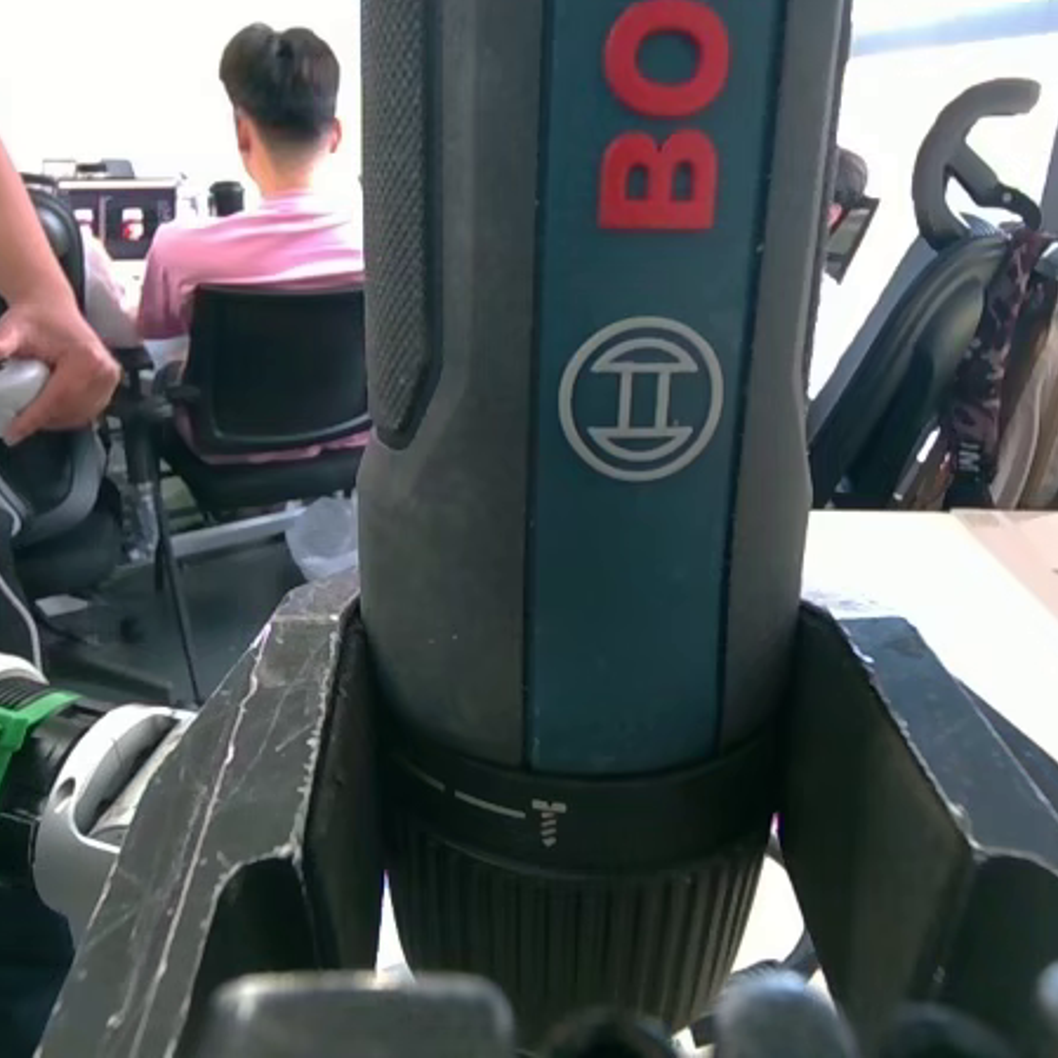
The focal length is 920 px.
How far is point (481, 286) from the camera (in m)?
0.063
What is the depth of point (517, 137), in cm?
6.1
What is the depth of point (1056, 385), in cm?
89.6
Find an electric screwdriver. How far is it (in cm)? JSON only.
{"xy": [604, 109], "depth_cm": 5.9}
